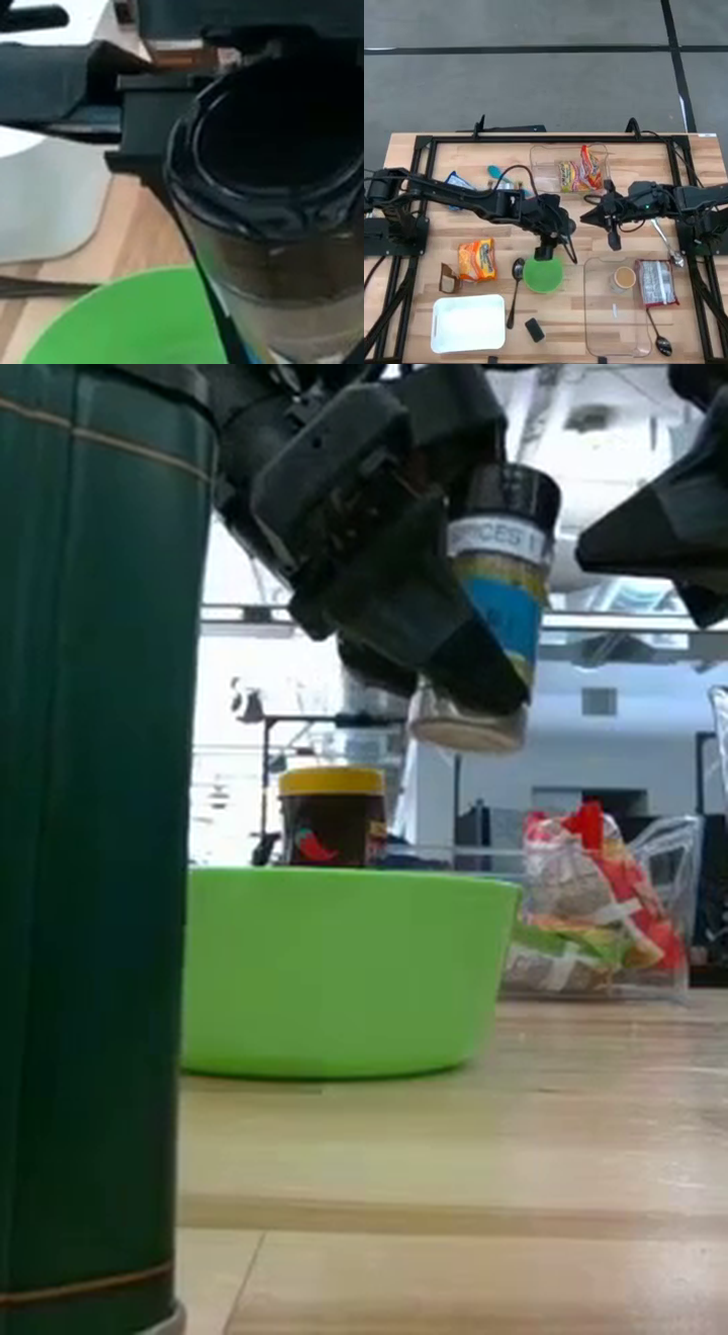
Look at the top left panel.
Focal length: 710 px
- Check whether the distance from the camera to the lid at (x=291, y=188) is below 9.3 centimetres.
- nope
